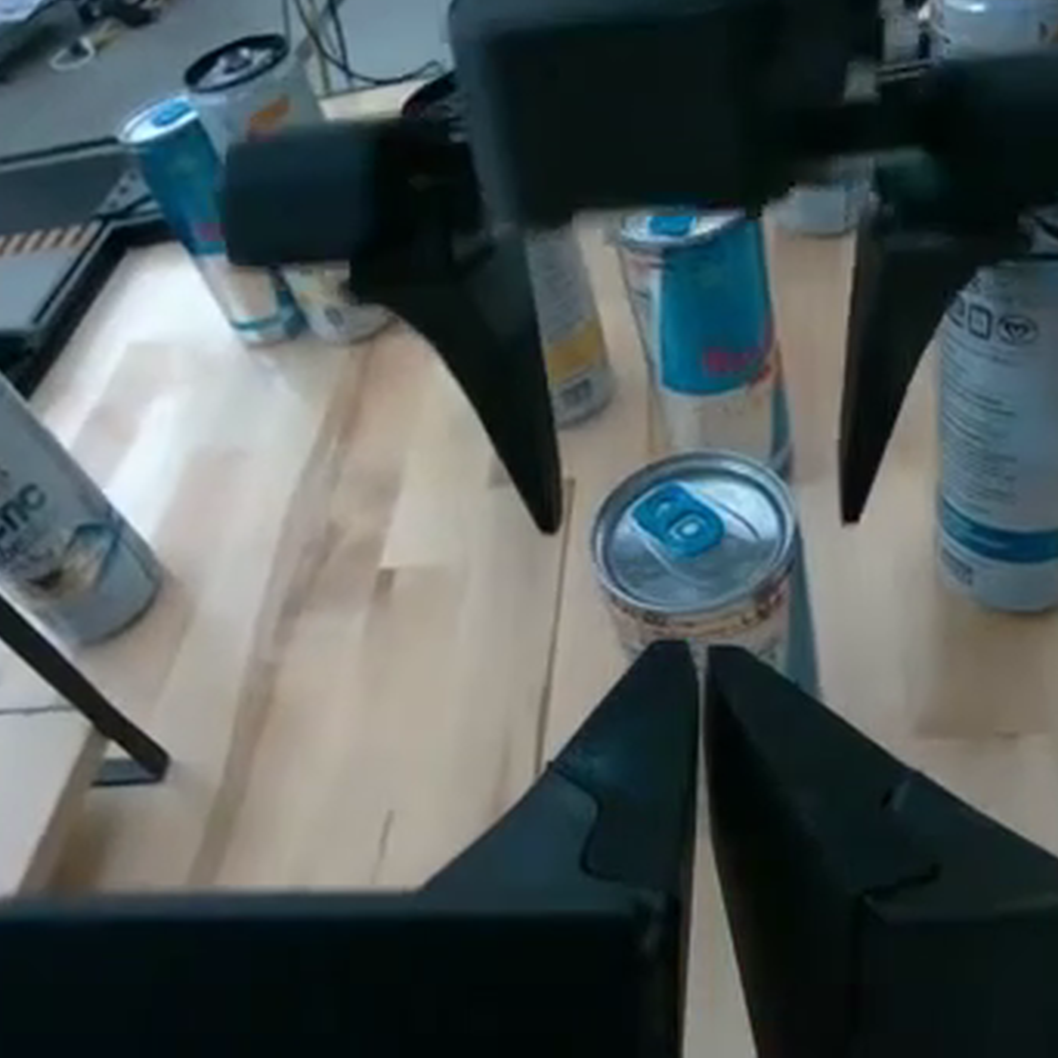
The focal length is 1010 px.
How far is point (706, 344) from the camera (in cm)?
36.3
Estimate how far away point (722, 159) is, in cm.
14.6
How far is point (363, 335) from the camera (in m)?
0.573
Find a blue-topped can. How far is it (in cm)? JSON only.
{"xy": [697, 267], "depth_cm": 34.1}
